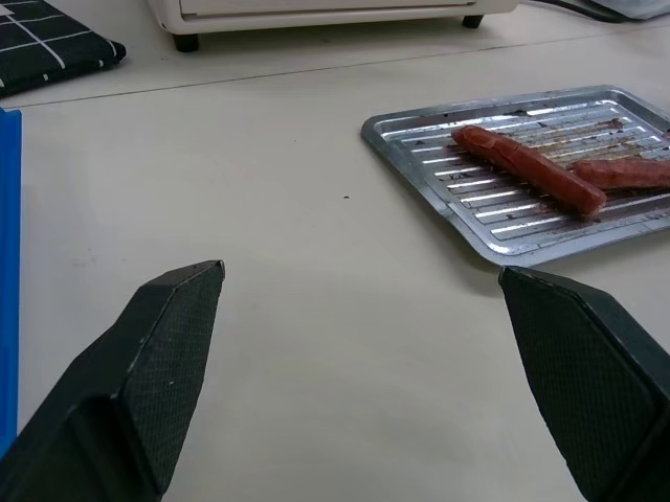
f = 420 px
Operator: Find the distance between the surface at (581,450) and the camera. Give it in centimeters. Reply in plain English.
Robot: From the lens, the surface at (581,450) is about 7 cm away.
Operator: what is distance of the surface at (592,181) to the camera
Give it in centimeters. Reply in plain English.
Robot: The distance between the lens and the surface at (592,181) is 22 cm.
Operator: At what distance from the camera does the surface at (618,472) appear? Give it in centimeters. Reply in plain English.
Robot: In this image, the depth of the surface at (618,472) is roughly 6 cm.
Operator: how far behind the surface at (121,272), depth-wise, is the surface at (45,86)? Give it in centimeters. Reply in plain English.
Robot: The difference in camera distance, the surface at (45,86) minus the surface at (121,272), is 10 cm.
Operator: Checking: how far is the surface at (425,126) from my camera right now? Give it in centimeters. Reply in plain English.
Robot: Judging by eye, the surface at (425,126) is 27 cm from the camera.
